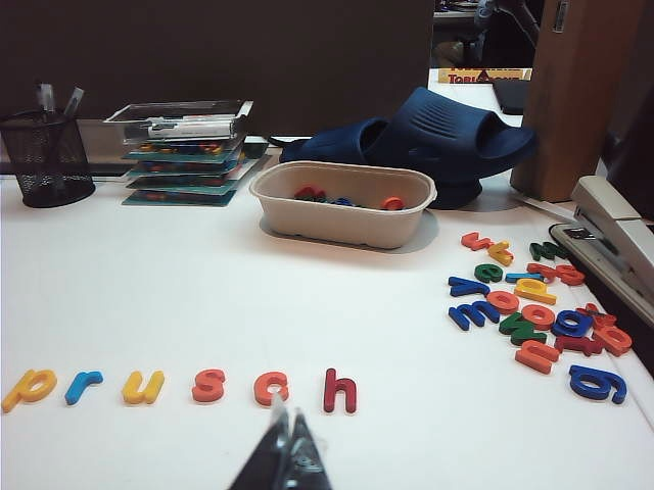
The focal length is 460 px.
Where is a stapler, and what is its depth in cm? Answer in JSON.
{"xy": [613, 231], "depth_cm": 39.2}
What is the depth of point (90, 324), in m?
0.37
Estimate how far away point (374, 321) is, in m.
0.36
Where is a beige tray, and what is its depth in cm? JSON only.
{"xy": [341, 219], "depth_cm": 44.4}
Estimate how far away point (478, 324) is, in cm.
35.4
